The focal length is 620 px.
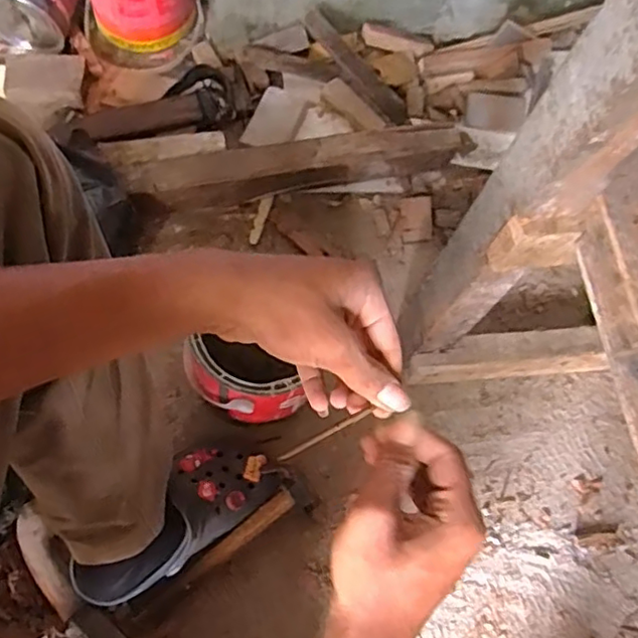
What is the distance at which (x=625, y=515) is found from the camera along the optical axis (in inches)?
30.32

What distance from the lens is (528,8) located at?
0.971 meters

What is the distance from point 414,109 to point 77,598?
0.760 meters

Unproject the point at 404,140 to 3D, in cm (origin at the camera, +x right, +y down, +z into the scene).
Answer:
(9.8, -21.4, 81.8)

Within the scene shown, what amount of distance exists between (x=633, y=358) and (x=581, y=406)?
1.287 feet

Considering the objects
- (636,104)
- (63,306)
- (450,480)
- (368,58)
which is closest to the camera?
(63,306)

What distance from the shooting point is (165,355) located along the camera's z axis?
2.480 ft

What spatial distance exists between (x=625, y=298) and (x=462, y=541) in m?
0.226

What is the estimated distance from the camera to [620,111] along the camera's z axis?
15.39 inches

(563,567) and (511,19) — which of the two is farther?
(511,19)

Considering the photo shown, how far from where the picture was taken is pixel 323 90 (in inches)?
36.10

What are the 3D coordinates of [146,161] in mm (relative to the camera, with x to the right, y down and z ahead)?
(-219, -194, 785)

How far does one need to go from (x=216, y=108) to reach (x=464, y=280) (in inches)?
17.96

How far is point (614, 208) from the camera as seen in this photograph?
48.3cm

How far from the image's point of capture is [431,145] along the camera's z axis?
82.9 cm

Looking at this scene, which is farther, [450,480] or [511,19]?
[511,19]

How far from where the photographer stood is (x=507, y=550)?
2.400 feet

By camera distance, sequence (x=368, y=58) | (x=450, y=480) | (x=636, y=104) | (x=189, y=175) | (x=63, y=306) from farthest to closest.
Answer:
1. (x=368, y=58)
2. (x=189, y=175)
3. (x=636, y=104)
4. (x=450, y=480)
5. (x=63, y=306)

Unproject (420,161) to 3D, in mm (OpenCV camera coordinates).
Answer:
(122, -194, 843)

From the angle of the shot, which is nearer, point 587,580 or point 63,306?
point 63,306

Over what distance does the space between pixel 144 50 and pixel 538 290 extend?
64.0 centimetres

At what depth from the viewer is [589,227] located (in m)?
0.491

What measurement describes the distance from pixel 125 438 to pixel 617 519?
0.595 meters
